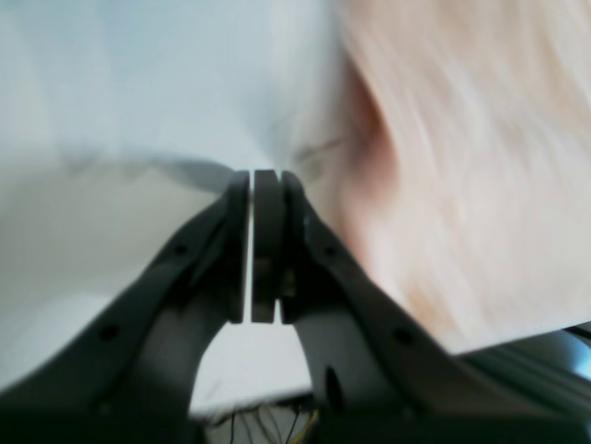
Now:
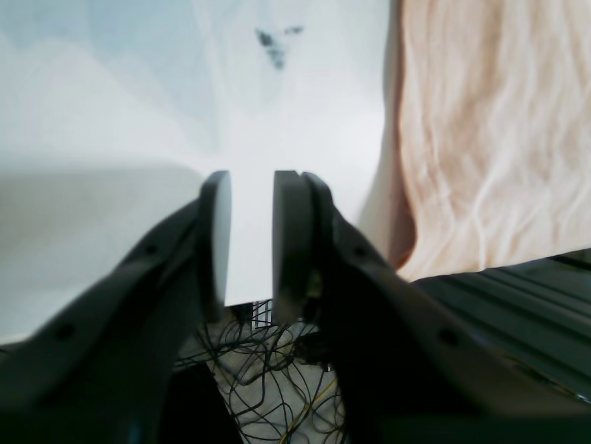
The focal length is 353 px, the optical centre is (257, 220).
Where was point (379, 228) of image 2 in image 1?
hidden
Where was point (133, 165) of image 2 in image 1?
hidden
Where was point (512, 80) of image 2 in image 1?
[512, 183]
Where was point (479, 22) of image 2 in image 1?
[488, 134]
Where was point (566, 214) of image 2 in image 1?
[551, 298]
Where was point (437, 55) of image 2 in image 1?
[452, 163]
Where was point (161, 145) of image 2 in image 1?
hidden
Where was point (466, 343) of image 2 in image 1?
on the gripper
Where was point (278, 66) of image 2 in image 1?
[316, 177]
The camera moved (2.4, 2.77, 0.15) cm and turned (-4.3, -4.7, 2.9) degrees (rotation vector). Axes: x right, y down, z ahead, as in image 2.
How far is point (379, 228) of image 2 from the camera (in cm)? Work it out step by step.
Match in image 1: hidden, so can't triangulate
Depth ≈ 16.1 cm
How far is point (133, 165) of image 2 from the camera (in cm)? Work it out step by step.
Match in image 1: hidden, so can't triangulate
Depth ≈ 11.6 cm
